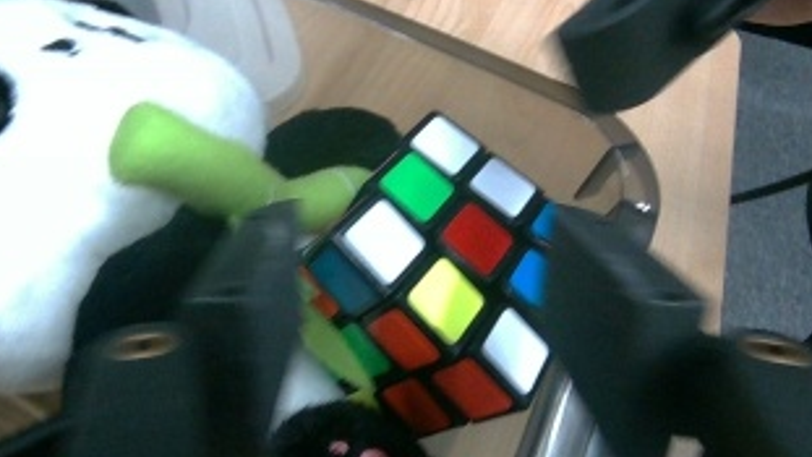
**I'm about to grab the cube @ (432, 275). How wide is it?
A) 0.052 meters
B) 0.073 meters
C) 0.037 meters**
A

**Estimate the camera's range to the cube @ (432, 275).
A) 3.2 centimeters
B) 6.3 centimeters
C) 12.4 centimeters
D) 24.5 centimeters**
C

